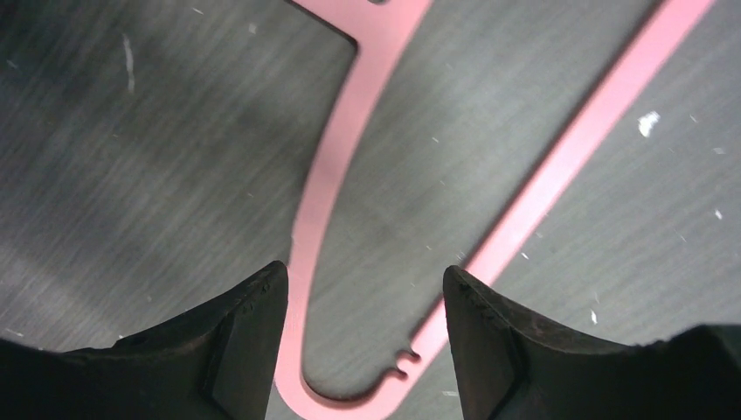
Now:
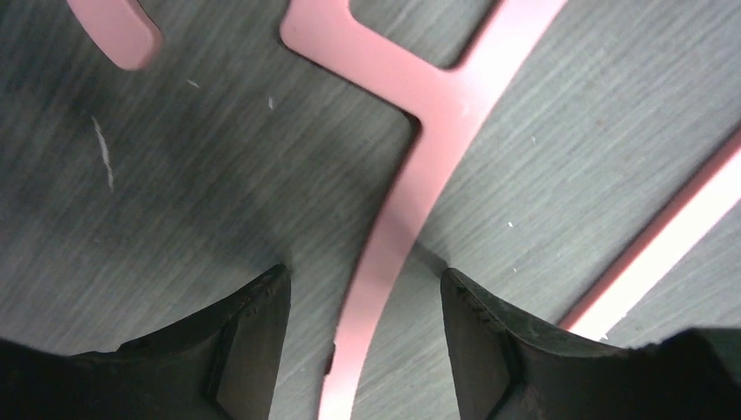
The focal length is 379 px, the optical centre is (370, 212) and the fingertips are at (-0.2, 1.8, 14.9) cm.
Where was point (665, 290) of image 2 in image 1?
[570, 211]
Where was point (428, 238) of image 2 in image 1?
[368, 148]
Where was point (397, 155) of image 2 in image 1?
[342, 71]
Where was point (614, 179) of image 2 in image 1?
[517, 104]
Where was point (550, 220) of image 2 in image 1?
[467, 139]
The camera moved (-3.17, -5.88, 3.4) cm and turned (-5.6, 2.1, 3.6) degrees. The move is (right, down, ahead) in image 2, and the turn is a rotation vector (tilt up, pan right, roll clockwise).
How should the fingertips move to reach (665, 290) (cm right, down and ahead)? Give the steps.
In image 1: (570, 211)
Lens distortion: small
Corrected for the turn = (570, 211) rotated by (5.6, -2.1, -3.6) degrees = (552, 162)
Disparity in y = 162 − 290 = -128 px
Pixels from centre = 162 − 212 = -50 px
Depth = (focal length × move down − pixels from centre × move ahead) ÷ disparity = (379 × (-5.88) − (-50) × 3.4) ÷ (-128) = (-2228.52 − (-170)) ÷ (-128) = -2058.52 ÷ (-128) = 16.1 cm
Right of the camera ≈ 12.7 cm
Down from the camera ≈ 3.3 cm
Offset = (right, down, depth) − fingertips = (12.7, 3.3, 16.1) − (-0.2, 1.8, 14.9) = (12.9, 1.5, 1.2) cm
If I closed now, would that point be between the fingertips? no
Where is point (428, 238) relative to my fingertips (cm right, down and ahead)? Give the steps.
In image 1: (368, 148)
Lens distortion: small
Corrected for the turn = (368, 148) rotated by (5.6, -2.1, -3.6) degrees = (349, 110)
Disparity in y = 110 − 238 = -128 px
Pixels from centre = 110 − 212 = -102 px
Depth = (focal length × move down − pixels from centre × move ahead) ÷ disparity = (379 × (-5.88) − (-102) × 3.4) ÷ (-128) = (-2228.52 − (-346.8)) ÷ (-128) = -1881.72 ÷ (-128) = 14.7 cm
Right of the camera = (x − centre x) × depth ÷ focal length = (428 − 370) × 14.7 ÷ 379 = 2.2 cm
Down from the camera = (y − centre y) × depth ÷ focal length = (238 − 212) × 14.7 ÷ 379 = 1.0 cm
Offset = (right, down, depth) − fingertips = (2.2, 1.0, 14.7) − (-0.2, 1.8, 14.9) = (2.4, -0.8, -0.2) cm
If I closed now, would that point be between the fingertips? maybe
